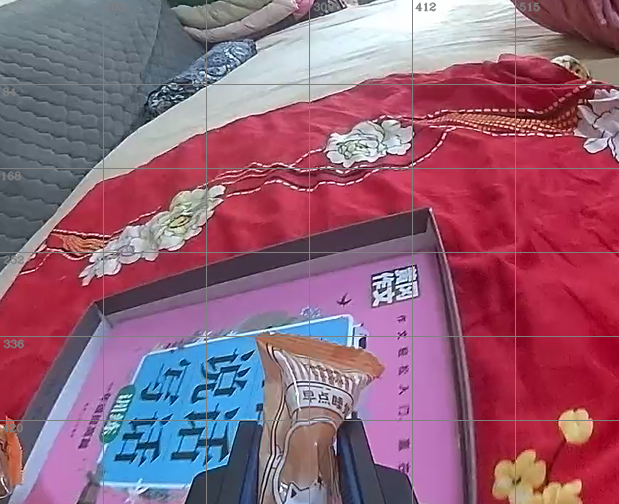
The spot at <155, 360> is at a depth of 0.314 meters.
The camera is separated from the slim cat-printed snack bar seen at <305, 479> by 0.103 meters.
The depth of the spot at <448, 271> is 0.226 meters.
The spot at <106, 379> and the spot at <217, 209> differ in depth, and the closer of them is the spot at <106, 379>.
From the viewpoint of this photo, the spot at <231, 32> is 1.704 meters away.
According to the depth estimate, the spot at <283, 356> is 0.126 meters from the camera.
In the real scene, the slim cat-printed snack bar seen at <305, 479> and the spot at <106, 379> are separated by 0.272 meters, point to point.
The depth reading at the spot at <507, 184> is 0.302 meters.
